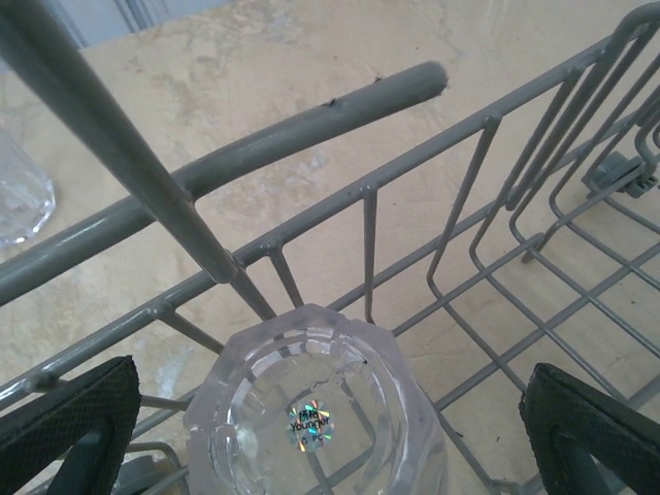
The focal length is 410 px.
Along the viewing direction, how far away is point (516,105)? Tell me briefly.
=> The image puts point (516,105) at a depth of 10.9 centimeters.
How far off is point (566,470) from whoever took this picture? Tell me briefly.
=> Point (566,470) lies at roughly 7.9 centimeters from the camera.
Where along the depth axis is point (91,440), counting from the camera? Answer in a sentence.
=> From where the picture was taken, point (91,440) is about 8.1 centimeters away.
